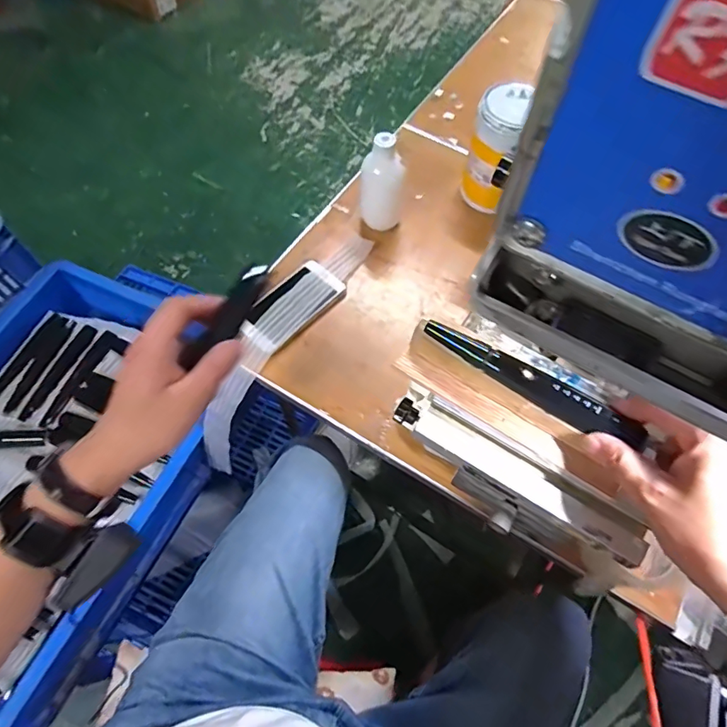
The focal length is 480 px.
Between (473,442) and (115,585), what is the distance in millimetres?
598

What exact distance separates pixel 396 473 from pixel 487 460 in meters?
0.876

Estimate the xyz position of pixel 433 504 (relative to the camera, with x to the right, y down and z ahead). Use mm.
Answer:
(180, 358, 1197)

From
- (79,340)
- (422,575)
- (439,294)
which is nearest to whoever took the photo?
(439,294)

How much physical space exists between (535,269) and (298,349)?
0.508 meters

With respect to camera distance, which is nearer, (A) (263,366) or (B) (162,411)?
(B) (162,411)

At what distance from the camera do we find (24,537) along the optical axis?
13.75 inches

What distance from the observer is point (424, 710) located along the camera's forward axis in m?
0.554

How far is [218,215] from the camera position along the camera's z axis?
1712mm

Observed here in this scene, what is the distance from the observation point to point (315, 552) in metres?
0.587

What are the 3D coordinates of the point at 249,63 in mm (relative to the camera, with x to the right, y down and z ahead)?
(-472, -1248, 2068)

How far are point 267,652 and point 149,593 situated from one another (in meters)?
0.707

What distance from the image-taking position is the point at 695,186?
105mm

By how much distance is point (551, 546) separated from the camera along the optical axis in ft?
1.796

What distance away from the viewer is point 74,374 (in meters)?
0.760

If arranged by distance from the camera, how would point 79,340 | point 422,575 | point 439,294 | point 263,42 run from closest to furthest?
point 439,294
point 79,340
point 422,575
point 263,42

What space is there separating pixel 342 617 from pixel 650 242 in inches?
45.46

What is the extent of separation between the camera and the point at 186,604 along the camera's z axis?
554mm

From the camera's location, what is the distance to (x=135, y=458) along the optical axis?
1.240 feet

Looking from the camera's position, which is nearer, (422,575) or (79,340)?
(79,340)

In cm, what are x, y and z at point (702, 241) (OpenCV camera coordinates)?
(8.2, -2.9, 11.4)

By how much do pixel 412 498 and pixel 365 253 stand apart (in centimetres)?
70.0

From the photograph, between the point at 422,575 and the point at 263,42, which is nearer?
the point at 422,575
